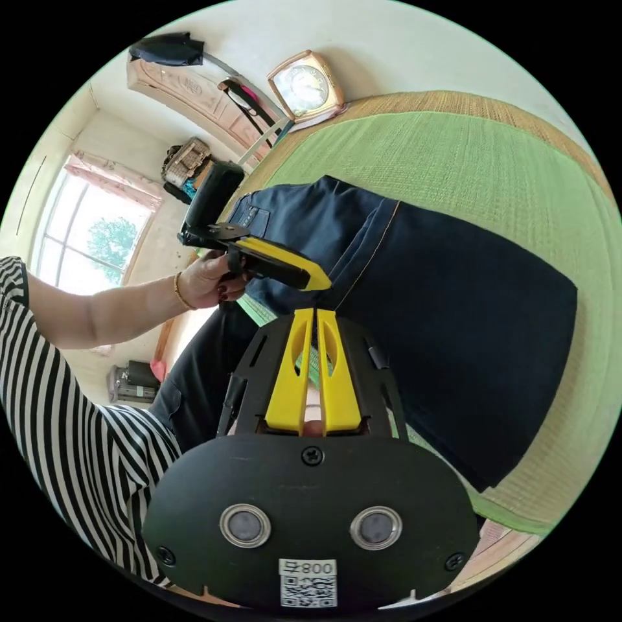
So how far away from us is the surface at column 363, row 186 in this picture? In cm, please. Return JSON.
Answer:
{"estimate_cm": 27.4}
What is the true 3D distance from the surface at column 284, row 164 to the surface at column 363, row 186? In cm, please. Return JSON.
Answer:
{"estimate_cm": 41.3}
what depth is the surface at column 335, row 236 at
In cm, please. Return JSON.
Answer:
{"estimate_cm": 26.0}
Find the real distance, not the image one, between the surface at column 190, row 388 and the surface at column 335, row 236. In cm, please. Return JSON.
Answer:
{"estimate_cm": 37.4}
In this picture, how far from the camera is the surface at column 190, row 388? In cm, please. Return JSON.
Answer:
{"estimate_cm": 28.9}
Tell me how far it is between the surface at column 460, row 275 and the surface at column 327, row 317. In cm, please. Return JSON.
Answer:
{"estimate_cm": 17.2}
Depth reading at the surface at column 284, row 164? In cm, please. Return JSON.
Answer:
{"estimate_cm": 49.9}
